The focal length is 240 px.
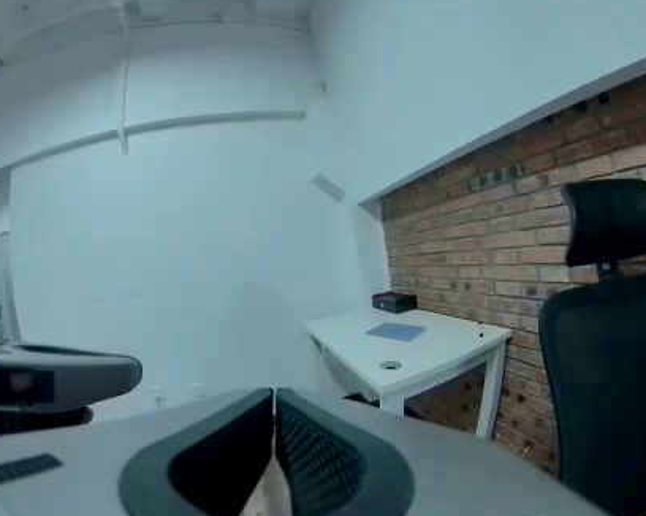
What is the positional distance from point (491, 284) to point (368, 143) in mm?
950

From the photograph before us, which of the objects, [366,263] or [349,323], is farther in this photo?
[366,263]

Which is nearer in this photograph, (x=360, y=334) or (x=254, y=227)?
(x=360, y=334)

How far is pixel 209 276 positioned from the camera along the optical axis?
135.0 cm

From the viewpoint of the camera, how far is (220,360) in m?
1.344

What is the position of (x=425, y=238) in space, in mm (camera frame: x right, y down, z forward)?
(530, -105, 1232)

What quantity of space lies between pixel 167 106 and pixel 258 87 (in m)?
0.648

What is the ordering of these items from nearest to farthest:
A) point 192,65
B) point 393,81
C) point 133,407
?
point 393,81 → point 133,407 → point 192,65

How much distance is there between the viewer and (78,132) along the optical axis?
3.426 feet

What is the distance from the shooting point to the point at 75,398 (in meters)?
0.079

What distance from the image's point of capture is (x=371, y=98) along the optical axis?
119.8cm

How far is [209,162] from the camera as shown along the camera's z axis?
138.5cm

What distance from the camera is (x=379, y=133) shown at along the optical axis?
1.205 metres

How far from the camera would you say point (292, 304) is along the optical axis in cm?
151.3

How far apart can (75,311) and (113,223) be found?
0.646 meters

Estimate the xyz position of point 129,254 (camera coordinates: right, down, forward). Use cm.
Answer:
(-118.4, -4.2, 118.5)

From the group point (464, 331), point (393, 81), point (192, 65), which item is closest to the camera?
point (464, 331)

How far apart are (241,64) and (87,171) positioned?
1.330 m

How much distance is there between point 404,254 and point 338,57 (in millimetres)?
1364

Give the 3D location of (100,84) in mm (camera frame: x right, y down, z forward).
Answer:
(-1551, -1342, 1091)

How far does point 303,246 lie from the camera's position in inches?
61.42

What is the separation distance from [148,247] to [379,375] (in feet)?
4.671

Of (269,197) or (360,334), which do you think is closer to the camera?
(360,334)
